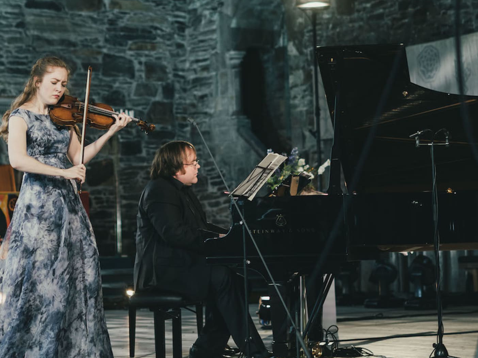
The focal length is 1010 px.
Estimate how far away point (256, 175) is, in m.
4.918
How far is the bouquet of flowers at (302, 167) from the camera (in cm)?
610.2
